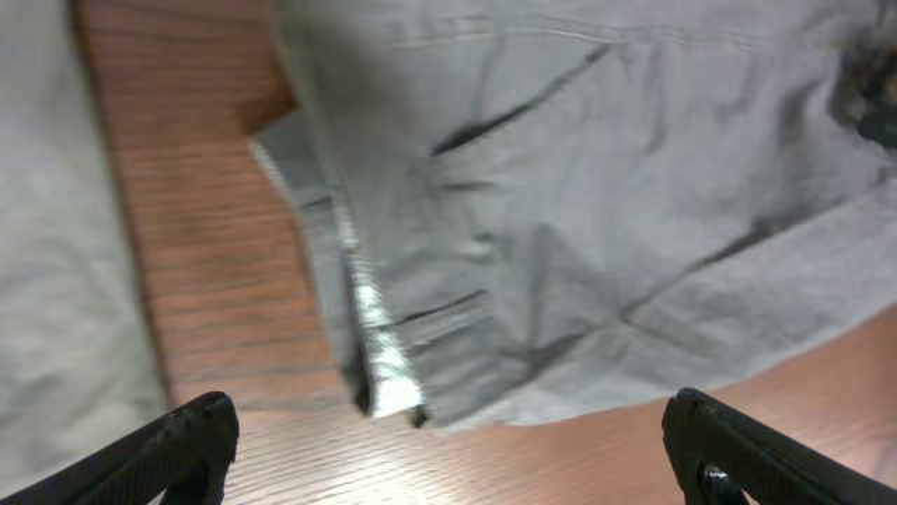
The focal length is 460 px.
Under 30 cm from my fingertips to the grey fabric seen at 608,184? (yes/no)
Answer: Yes.
